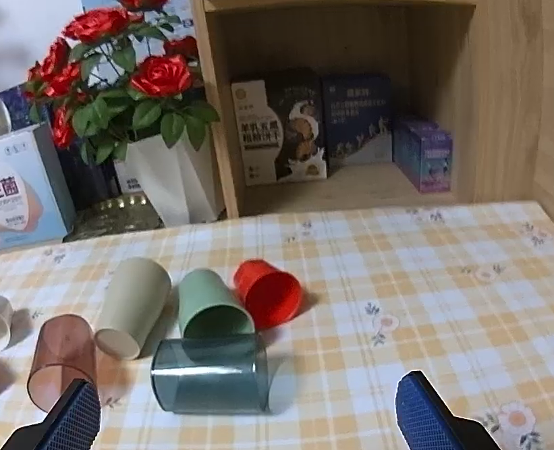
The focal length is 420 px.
[request] Estimate the distance between the camera and pixel 214,161. Report lengths in metres.
[reply] approx. 0.677 meters
[request] Estimate the distance between the camera and pixel 32,90. Report lengths in metres.
[reply] approx. 0.645 meters
[request] Estimate the distance between the camera and pixel 469,48. Report lengths in metres.
[reply] approx. 0.602 meters
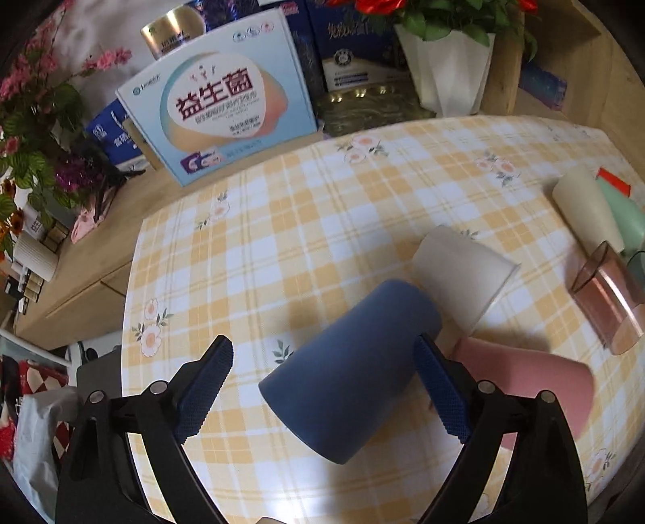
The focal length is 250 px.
[request] Estimate the distance between the camera and pixel 176,183. Report lengths in metres.
[reply] approx. 0.426 meters
[request] Estimate the distance between the camera and pixel 412,310. Report lengths in metres.
[reply] approx. 0.136 meters
[request] Estimate the distance between the camera and pixel 142,128. Report lengths in metres.
[reply] approx. 0.280 meters
